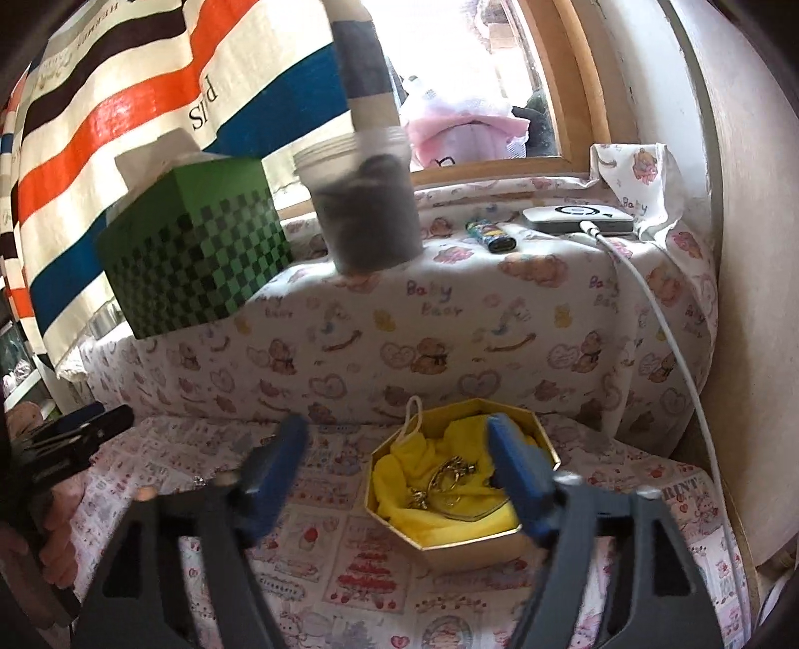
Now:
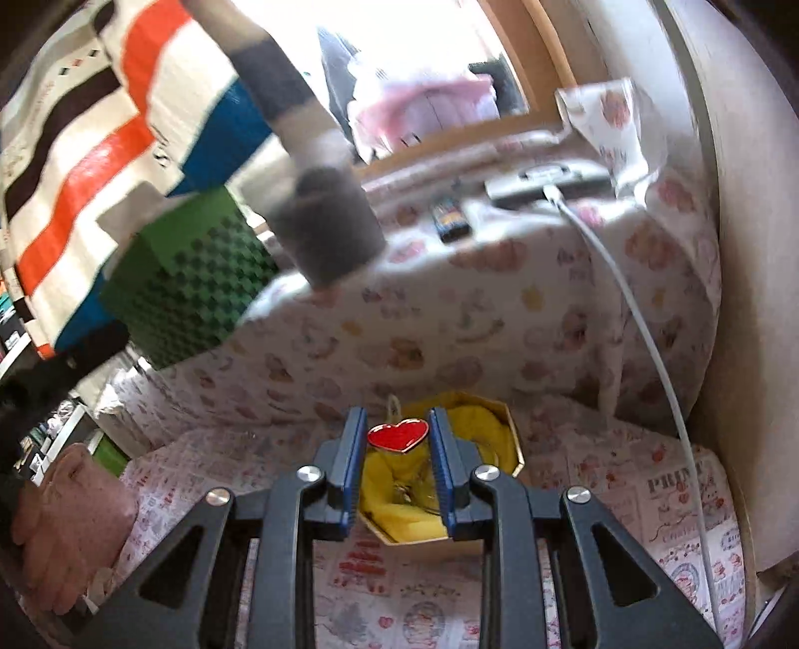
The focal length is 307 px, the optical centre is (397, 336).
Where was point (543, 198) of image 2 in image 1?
[578, 230]
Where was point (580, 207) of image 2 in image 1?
[611, 241]
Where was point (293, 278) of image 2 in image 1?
[316, 266]
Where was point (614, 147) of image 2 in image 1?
[637, 199]
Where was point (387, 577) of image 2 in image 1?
[398, 592]
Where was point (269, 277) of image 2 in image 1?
[284, 264]
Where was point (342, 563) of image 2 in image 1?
[342, 576]
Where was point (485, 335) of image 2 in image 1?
[514, 346]
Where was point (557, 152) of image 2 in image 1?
[583, 197]
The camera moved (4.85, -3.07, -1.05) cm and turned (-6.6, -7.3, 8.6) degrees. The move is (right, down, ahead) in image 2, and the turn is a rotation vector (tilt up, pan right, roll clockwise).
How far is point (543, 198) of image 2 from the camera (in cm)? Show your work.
In image 1: (578, 230)
Lens distortion: too large to triangulate
Estimated depth ≈ 17.8 cm
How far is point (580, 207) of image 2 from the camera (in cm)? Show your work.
In image 1: (611, 241)
Lens distortion: too large to triangulate
Estimated depth ≈ 15.4 cm
